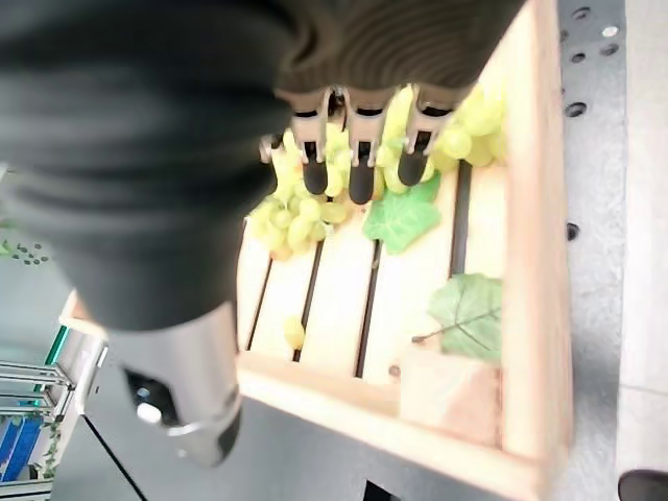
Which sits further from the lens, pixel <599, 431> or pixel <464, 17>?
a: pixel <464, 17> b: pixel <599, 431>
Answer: b
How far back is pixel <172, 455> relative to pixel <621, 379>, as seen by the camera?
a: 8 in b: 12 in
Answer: a
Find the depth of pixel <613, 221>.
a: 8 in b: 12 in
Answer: a
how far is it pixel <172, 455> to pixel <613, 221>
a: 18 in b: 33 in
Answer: a
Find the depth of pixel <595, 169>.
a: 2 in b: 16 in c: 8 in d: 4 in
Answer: c
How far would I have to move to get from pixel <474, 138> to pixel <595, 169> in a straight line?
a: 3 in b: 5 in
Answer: a
